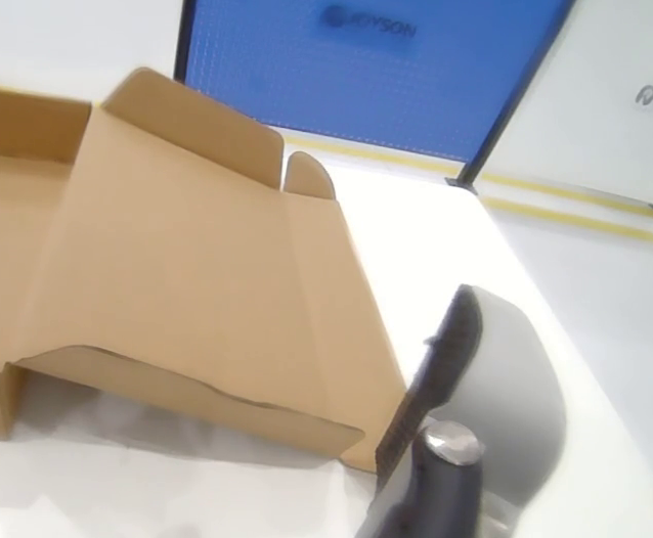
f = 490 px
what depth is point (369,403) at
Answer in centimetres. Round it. ~36 cm
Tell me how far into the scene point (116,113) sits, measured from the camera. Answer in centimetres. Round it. ~44 cm
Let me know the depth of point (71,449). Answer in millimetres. ~252 mm
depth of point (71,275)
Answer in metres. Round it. ~0.27 m
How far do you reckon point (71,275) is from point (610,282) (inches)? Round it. ~109 in
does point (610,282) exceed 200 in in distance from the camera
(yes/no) no
